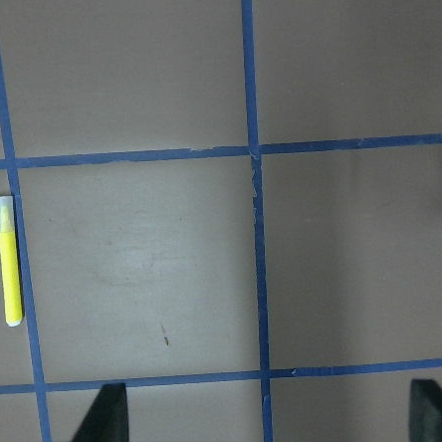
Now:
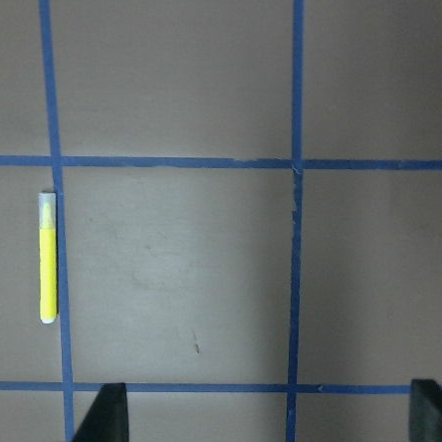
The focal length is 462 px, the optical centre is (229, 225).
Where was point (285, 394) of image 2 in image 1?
[258, 381]
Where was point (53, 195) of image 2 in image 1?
[10, 198]
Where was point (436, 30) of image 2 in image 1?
[387, 2]
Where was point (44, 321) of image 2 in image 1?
[10, 324]
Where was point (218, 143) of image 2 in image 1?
[172, 133]
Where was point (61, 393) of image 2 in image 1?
[34, 395]
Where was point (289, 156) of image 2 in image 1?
[246, 143]
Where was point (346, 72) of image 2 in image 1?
[298, 51]
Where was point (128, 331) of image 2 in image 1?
[97, 328]
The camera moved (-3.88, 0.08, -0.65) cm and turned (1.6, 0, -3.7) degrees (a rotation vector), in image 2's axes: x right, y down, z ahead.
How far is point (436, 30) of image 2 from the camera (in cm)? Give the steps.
In image 1: (387, 2)
Lens distortion: small
Corrected for the turn = (387, 2) rotated by (-1.6, 0, 3.7) degrees = (398, 28)
Parallax in x = 398 - 436 = -38 px
Pixels from centre = 398 - 229 = 169 px
Depth = (focal length * move right - pixels from centre * move ahead) / parallax = (462 * (-3.88) - 169 * (-0.65)) / (-38) = (-1792.56 - (-109.85)) / (-38) = -1682.71 / (-38) = 44.3 cm
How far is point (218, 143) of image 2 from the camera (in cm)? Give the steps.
In image 1: (172, 133)
Lens distortion: small
Corrected for the turn = (172, 133) rotated by (-1.6, 0, 3.7) degrees = (178, 143)
Parallax in x = 178 - 218 = -40 px
Pixels from centre = 178 - 229 = -51 px
Depth = (focal length * move right - pixels from centre * move ahead) / parallax = (462 * (-3.88) - (-51) * (-0.65)) / (-40) = (-1792.56 - 33.15) / (-40) = -1825.71 / (-40) = 45.6 cm
